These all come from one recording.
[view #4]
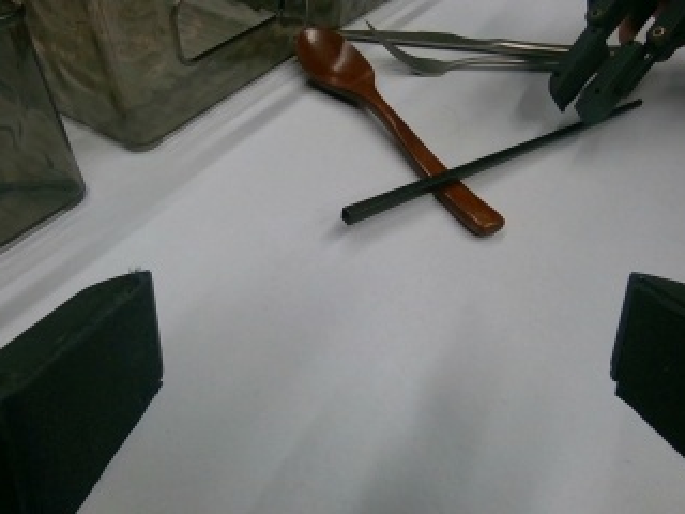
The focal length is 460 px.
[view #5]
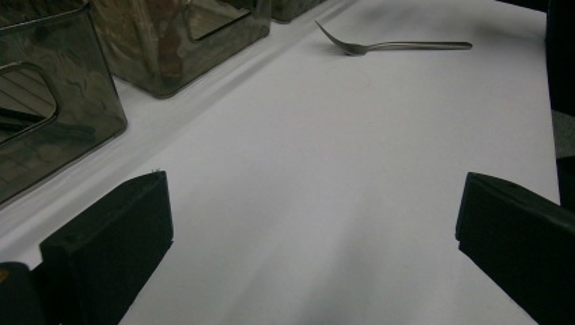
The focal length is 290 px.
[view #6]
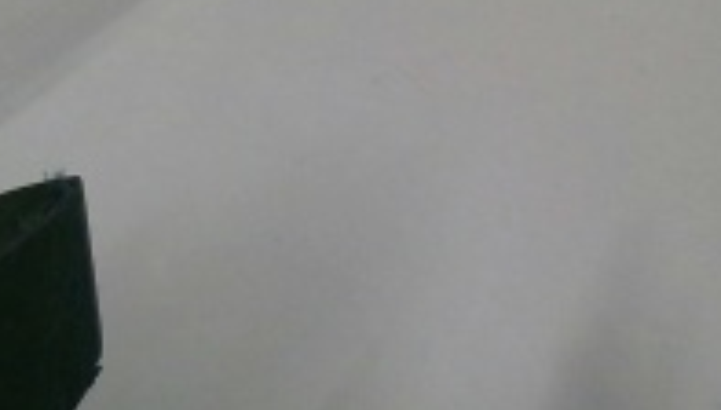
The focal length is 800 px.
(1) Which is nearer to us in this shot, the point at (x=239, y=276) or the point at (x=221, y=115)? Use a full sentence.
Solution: Of the point at (x=239, y=276) and the point at (x=221, y=115), nearest the camera position is the point at (x=239, y=276).
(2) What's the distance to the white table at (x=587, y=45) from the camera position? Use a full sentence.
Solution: The white table at (x=587, y=45) lies at roughly 202 mm from the camera.
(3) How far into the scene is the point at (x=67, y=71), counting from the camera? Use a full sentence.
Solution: Measured from the camera, the point at (x=67, y=71) is 187 mm away.
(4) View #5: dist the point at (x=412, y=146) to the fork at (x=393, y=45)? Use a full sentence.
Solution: distance from the point at (x=412, y=146) to the fork at (x=393, y=45) is roughly 153 mm
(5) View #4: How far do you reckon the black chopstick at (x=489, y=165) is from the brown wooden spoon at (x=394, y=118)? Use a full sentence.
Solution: The black chopstick at (x=489, y=165) and the brown wooden spoon at (x=394, y=118) sit about 54 mm from each other.
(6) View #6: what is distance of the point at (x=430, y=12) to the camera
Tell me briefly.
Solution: The point at (x=430, y=12) is at a depth of 207 mm.
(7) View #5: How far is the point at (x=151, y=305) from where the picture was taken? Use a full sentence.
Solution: Looking through the camera, the point at (x=151, y=305) is about 124 mm away.
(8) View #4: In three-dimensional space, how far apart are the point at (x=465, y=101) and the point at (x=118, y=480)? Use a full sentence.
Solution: The distance from the point at (x=465, y=101) to the point at (x=118, y=480) is 259 mm.
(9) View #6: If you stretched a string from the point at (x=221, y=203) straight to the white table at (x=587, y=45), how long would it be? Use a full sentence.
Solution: Measured in 3D, the distance from the point at (x=221, y=203) to the white table at (x=587, y=45) is 104 mm.
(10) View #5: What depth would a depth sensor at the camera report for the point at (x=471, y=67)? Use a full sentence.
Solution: The camera is separated from the point at (x=471, y=67) by 295 mm.
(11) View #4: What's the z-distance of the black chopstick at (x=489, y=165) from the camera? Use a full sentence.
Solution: The image puts the black chopstick at (x=489, y=165) at a depth of 233 mm.
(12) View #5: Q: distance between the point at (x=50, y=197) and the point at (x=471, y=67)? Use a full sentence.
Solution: The actual distance between the point at (x=50, y=197) and the point at (x=471, y=67) is close to 362 mm.
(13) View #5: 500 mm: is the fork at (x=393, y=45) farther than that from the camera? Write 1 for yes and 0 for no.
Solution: 0
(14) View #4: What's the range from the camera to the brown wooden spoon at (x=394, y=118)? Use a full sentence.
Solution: The camera depth at the brown wooden spoon at (x=394, y=118) is 240 mm.
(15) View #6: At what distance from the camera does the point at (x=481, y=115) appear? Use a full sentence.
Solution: From the lens, the point at (x=481, y=115) is about 185 mm away.
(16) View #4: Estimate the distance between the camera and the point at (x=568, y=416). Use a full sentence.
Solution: The camera sees the point at (x=568, y=416) at a depth of 152 mm.
